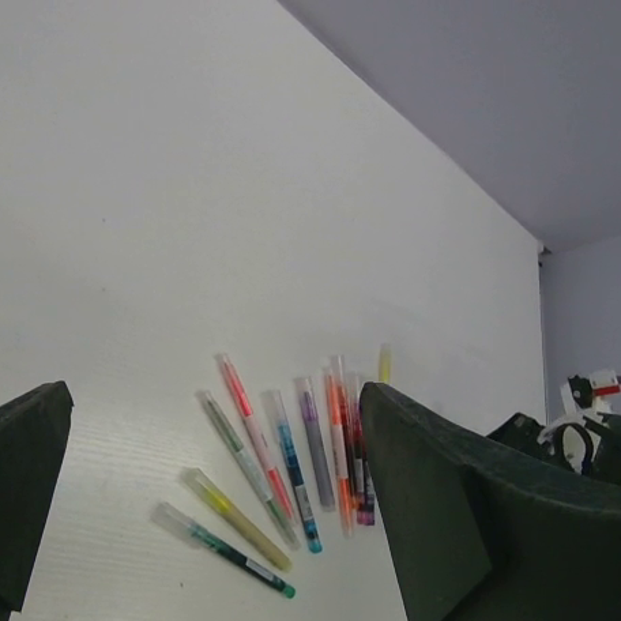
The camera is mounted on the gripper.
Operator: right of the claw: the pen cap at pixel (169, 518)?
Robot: no
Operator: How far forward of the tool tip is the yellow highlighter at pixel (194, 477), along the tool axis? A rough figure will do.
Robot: Estimated 0.08 m.
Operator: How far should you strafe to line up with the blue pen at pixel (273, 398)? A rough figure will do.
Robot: About 0.04 m to the right.
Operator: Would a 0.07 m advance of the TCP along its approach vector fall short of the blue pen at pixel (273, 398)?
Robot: yes
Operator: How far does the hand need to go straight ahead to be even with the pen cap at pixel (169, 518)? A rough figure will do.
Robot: 0.05 m.
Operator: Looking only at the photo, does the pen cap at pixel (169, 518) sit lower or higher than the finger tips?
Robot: The pen cap at pixel (169, 518) is lower in the photo.
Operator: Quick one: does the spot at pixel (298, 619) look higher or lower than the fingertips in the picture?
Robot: The spot at pixel (298, 619) is lower in the picture.
